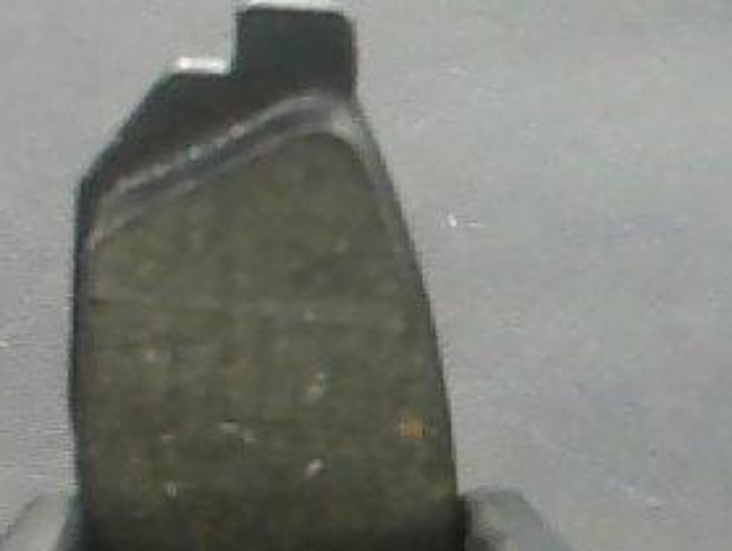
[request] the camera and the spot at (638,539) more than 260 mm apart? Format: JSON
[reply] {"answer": true}
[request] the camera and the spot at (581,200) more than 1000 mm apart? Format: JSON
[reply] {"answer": false}
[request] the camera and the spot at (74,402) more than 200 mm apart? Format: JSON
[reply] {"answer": false}
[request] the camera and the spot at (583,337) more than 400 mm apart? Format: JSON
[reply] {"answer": true}
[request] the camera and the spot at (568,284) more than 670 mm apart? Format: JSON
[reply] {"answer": false}
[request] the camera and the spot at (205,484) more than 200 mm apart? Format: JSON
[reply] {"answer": false}
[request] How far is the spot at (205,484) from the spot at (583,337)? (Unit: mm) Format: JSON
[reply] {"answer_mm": 410}
